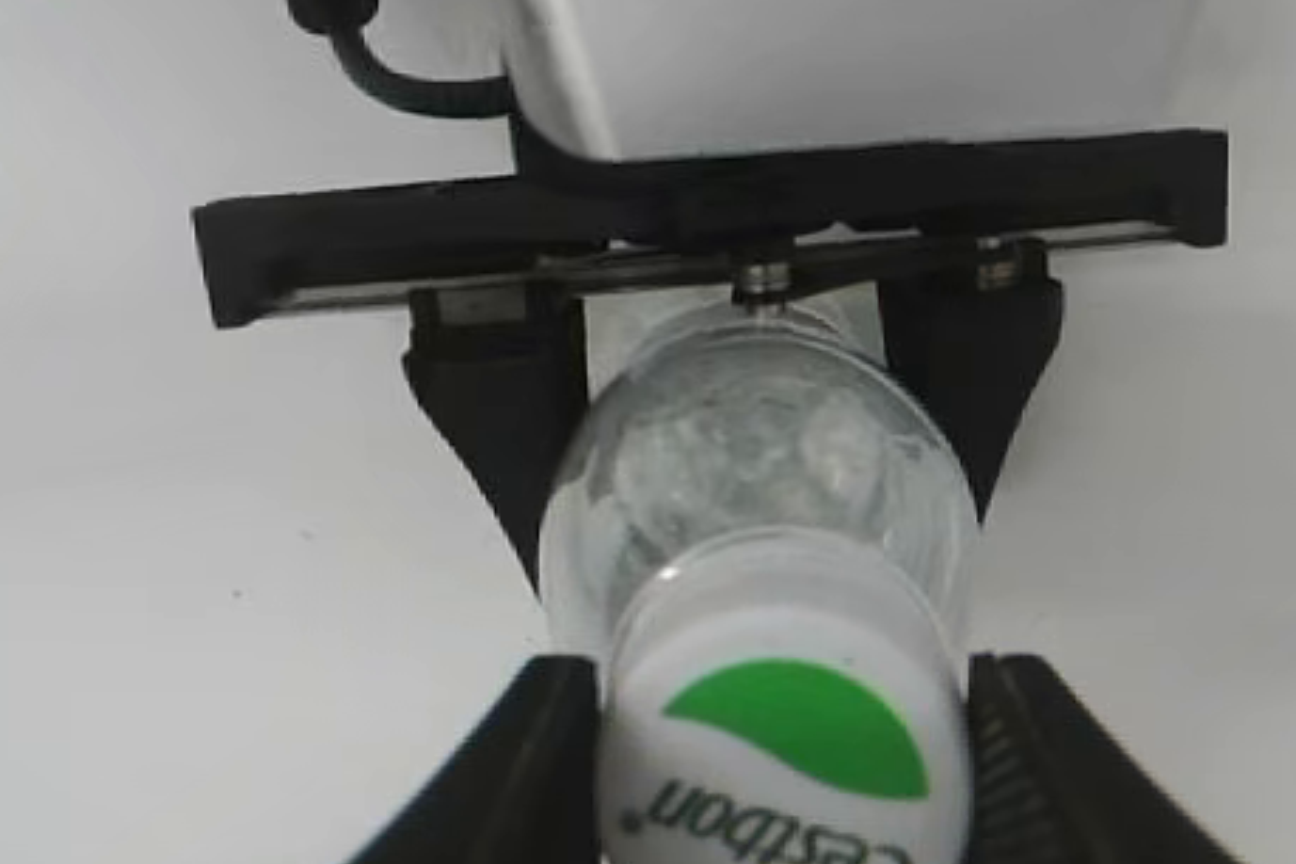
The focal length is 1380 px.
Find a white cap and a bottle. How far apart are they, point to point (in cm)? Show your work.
White cap: at (783, 755), depth ~ 9.9 cm
Bottle: at (758, 811), depth ~ 10.0 cm
Difference in the image plane ~ 0.5 cm
Depth difference = 10.0 - 9.9 = 0.1 cm
Total distance = sqrt(difference in the image plane**2 + depth difference**2) = sqrt(0.5**2 + 0.1**2) = 0.5 cm
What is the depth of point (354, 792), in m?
0.291
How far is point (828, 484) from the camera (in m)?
0.152
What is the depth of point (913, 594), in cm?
11.3
